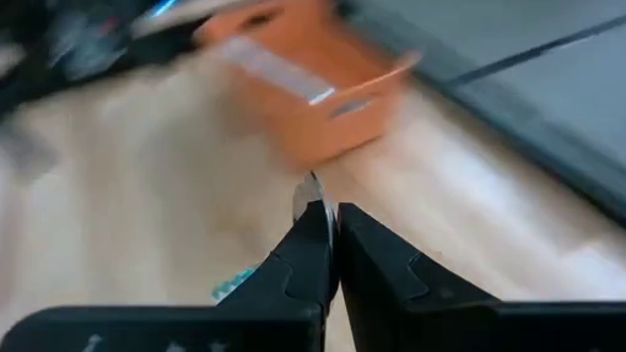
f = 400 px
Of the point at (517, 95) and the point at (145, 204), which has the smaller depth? the point at (145, 204)
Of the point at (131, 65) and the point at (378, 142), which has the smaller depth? the point at (378, 142)
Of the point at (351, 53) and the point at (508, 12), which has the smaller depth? the point at (351, 53)
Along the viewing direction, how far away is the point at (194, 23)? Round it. 0.55 metres
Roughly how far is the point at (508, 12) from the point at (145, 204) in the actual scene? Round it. 2.56 metres
